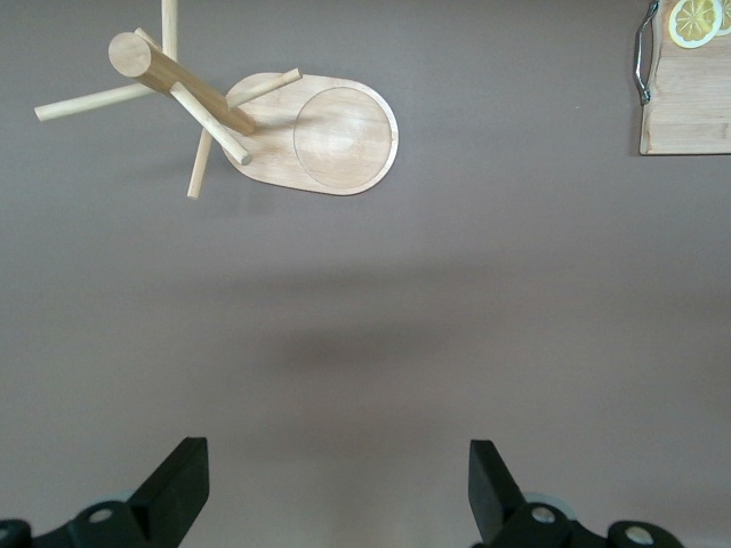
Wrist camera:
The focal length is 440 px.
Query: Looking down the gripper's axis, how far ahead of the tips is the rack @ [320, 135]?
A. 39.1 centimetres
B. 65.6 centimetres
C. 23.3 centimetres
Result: A.
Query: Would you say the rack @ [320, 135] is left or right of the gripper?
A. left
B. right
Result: A.
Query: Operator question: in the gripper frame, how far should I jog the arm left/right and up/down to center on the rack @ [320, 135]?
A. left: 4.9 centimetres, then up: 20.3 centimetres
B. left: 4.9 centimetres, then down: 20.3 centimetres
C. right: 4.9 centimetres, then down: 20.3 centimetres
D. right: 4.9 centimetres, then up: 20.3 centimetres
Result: A.
